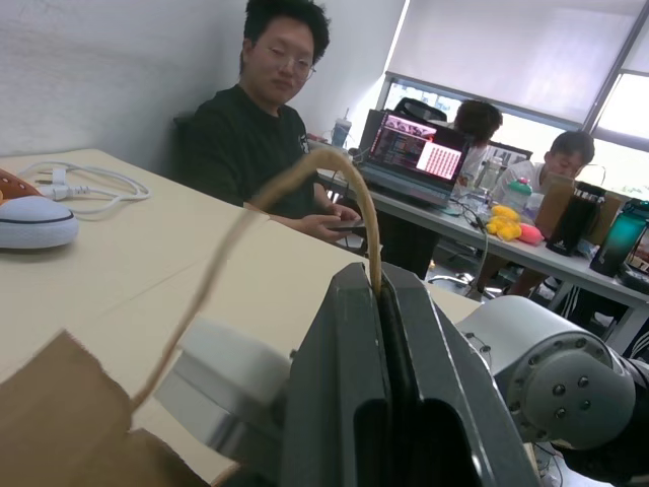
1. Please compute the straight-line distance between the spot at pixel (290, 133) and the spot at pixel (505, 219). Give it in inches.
26.3 in
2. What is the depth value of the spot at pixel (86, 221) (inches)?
20.3 in
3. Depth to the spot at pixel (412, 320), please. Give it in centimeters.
6.9 cm
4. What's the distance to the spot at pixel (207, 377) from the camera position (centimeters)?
10.7 cm
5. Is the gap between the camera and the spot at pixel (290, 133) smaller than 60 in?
Yes
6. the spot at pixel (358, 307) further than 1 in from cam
Yes
